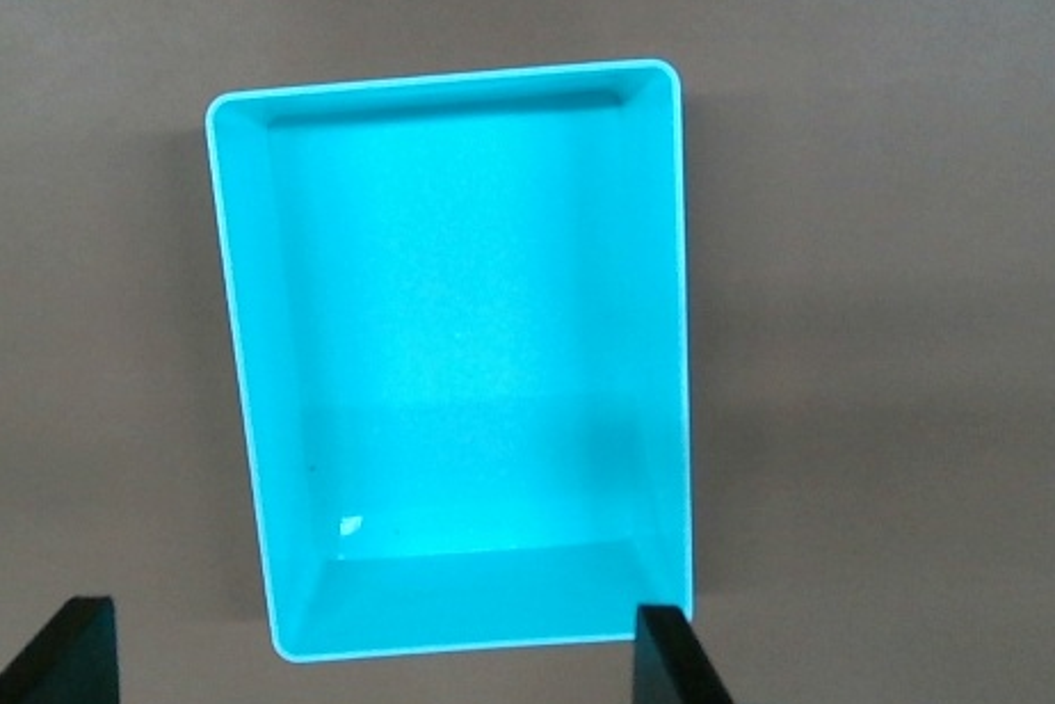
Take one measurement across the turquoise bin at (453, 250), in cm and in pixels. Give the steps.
Real size: about 23.9 cm
Opposite edges: (240, 379), (687, 345)
Size in the image = sqrt((687 - 240)^2 + (379 - 345)^2) = 448 px
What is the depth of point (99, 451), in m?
0.587
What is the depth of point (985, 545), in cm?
58.8
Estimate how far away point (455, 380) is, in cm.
56.7
